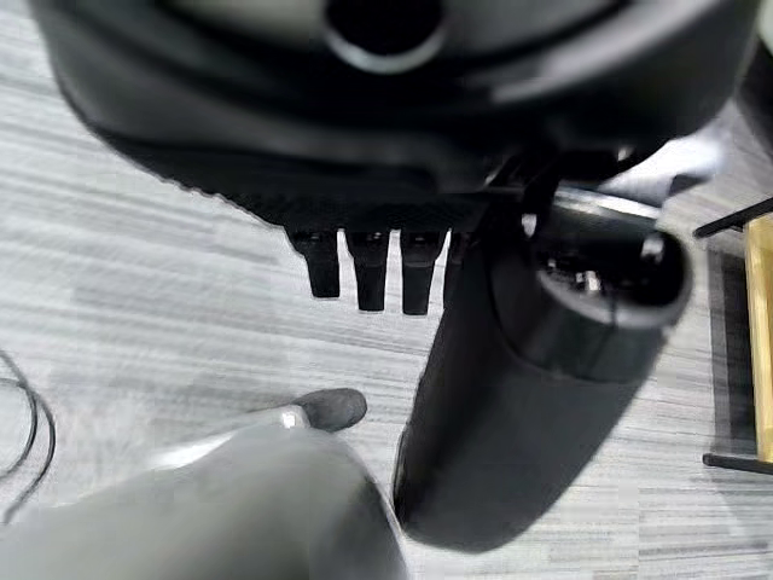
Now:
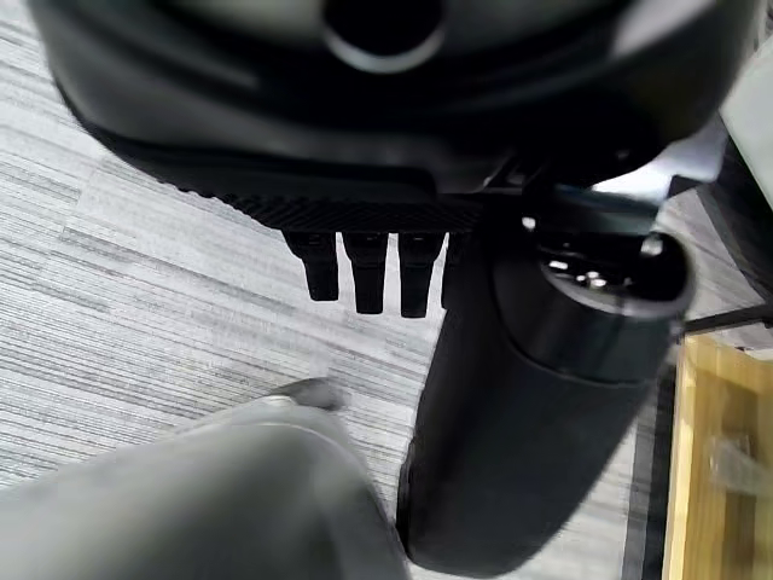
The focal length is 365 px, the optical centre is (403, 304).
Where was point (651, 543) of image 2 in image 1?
[738, 405]
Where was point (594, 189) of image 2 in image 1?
moved
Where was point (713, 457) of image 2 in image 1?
out of view
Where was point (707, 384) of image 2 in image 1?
[772, 261]
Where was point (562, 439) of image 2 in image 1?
on the gripper
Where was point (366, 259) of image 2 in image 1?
on the gripper
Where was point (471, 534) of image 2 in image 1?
on the gripper
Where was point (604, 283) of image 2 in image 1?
on the gripper
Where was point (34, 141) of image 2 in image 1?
hidden
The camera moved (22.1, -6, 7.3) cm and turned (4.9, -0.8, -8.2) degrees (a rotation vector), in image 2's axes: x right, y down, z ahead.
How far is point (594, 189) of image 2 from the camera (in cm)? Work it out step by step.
In image 1: it moved, so can't triangulate
Estimated depth ≈ 5.2 cm
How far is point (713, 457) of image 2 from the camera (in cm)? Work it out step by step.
In image 1: out of view, so can't triangulate
Estimated depth ≈ 63.8 cm
